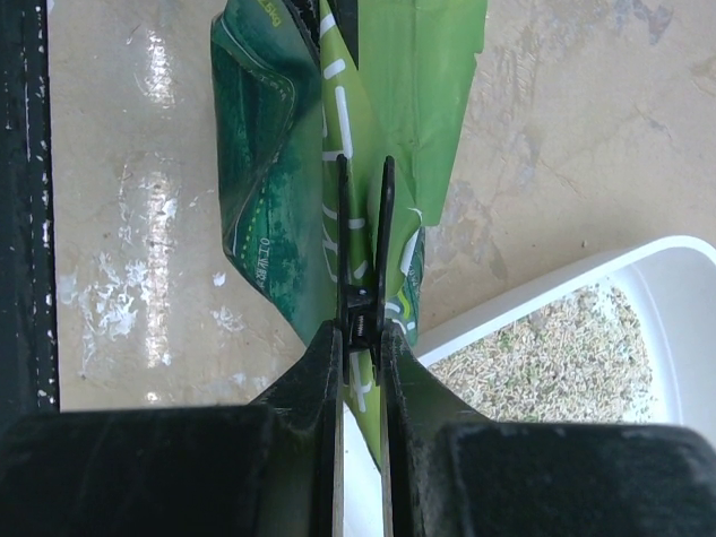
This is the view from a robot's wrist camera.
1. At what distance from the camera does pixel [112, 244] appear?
I'd say 309 mm.
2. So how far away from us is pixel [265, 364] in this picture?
It's roughly 341 mm from the lens.
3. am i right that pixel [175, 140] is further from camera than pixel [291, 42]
yes
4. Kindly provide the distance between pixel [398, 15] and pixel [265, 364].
Somewhere around 253 mm.
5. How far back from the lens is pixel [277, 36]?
Somewhere near 179 mm.
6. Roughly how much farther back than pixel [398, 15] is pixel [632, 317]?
It's 209 mm farther away.
